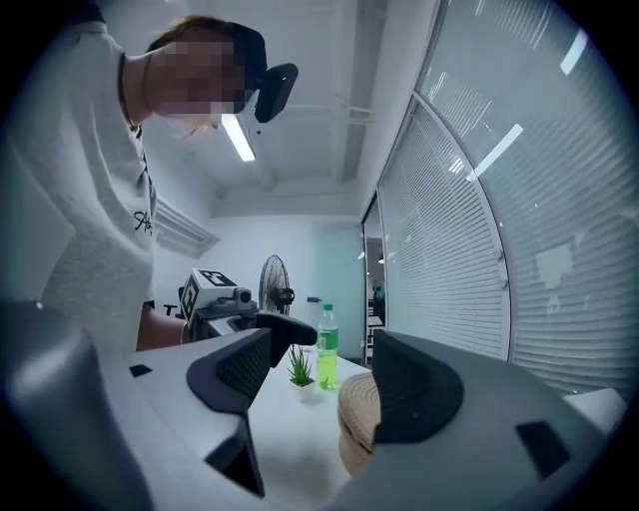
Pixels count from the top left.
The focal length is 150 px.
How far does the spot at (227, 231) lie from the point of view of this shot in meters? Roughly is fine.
2.5 meters.
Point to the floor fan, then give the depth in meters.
(275, 294), 1.3 meters
